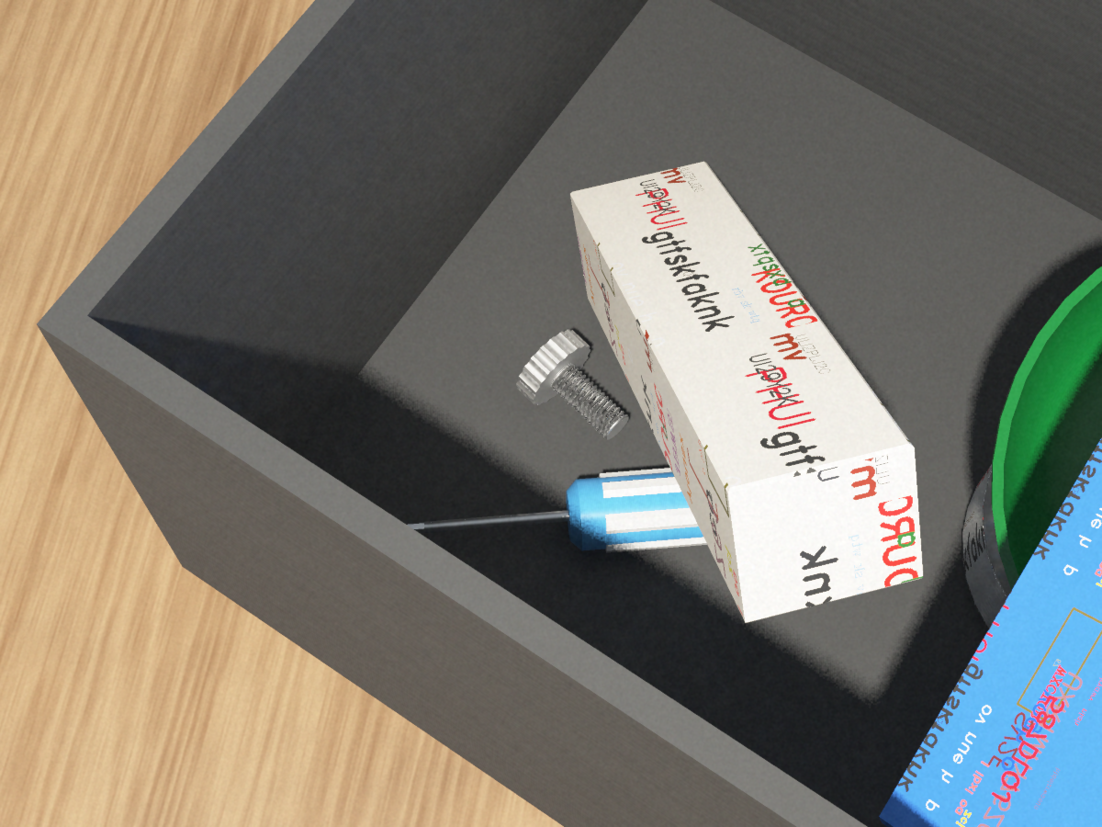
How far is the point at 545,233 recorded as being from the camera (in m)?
0.570

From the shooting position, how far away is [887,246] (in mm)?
569

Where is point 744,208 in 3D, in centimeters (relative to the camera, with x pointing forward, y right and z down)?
(57.4, 6.1, -6.5)

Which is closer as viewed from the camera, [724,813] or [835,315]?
[724,813]

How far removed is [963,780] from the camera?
0.378 meters

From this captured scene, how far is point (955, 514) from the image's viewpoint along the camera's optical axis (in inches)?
21.12

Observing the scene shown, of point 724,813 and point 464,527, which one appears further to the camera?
point 464,527

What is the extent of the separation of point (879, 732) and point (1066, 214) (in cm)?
18.0

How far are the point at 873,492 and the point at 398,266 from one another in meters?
0.183

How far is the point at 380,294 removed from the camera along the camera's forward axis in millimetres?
528

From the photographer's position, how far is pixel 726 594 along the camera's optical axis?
526 millimetres

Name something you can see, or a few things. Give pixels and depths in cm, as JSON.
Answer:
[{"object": "box", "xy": [748, 396], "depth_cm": 42.5}]

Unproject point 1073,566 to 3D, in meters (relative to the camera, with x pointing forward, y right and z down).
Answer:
(0.380, 0.110, 0.032)

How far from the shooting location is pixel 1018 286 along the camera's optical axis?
0.565 metres

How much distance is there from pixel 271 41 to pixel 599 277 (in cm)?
15.5

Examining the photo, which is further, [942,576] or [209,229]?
[942,576]

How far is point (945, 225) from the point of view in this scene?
572 mm

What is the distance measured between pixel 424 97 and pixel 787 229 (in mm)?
148
